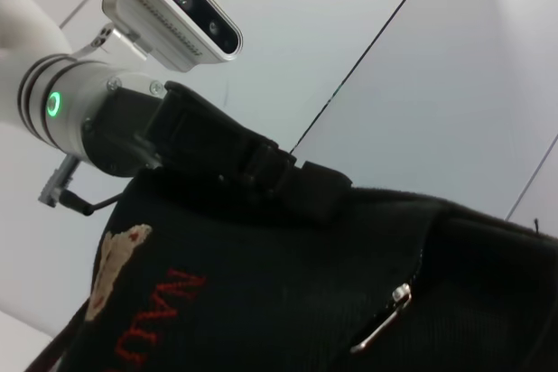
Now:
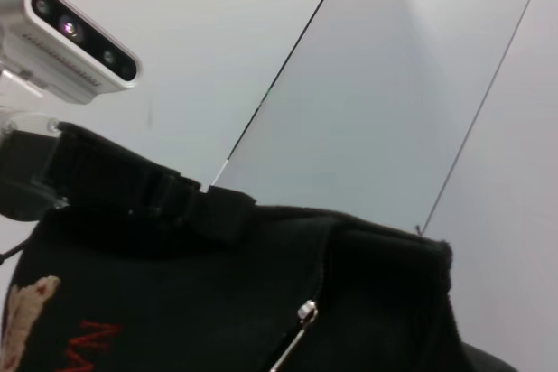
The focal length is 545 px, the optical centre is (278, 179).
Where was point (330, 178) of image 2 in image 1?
[397, 178]
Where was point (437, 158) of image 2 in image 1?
[514, 168]
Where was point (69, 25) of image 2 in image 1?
out of view
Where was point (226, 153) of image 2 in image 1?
[293, 142]
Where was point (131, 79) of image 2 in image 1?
[231, 52]
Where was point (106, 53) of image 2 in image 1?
[212, 24]
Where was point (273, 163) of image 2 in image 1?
[339, 157]
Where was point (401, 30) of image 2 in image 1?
[488, 33]
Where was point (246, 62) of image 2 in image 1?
[322, 53]
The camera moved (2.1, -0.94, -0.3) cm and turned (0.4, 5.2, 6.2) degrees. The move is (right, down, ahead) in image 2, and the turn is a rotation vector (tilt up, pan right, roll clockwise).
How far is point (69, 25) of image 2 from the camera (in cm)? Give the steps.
Match in image 1: out of view, so can't triangulate
Estimated depth ~ 28.7 cm
